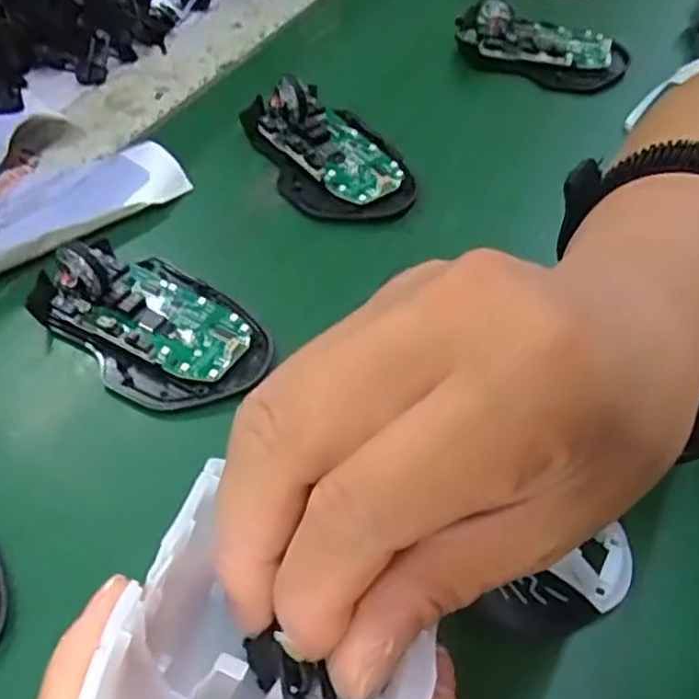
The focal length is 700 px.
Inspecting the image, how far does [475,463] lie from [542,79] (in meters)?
0.46

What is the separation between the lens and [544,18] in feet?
1.81

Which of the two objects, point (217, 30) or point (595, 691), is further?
point (217, 30)

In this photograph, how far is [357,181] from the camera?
1.371ft

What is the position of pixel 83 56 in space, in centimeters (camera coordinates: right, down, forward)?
(-16.0, -16.7, 48.2)

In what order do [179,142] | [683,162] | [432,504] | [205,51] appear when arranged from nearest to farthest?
1. [432,504]
2. [683,162]
3. [179,142]
4. [205,51]

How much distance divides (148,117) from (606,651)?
1.289ft

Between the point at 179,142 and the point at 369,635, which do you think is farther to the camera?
the point at 179,142

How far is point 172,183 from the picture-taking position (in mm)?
414

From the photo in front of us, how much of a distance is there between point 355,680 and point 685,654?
0.20 metres

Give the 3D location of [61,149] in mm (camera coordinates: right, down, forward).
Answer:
(-162, -104, 437)

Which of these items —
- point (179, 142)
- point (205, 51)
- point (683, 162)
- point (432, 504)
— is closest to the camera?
point (432, 504)

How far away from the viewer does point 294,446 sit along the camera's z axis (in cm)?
11.9

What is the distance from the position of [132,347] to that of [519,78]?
33.4 cm

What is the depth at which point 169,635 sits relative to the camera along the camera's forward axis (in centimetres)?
13.9

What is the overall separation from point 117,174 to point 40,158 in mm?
53

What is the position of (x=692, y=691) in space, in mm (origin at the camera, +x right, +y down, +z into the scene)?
(135, 134, 244)

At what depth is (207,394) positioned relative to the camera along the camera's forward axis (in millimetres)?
318

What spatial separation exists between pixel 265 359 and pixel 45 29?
11.02 inches

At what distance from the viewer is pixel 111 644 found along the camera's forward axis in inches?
4.36

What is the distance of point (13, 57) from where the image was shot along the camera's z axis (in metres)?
0.47

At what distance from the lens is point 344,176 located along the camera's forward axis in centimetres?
41.9
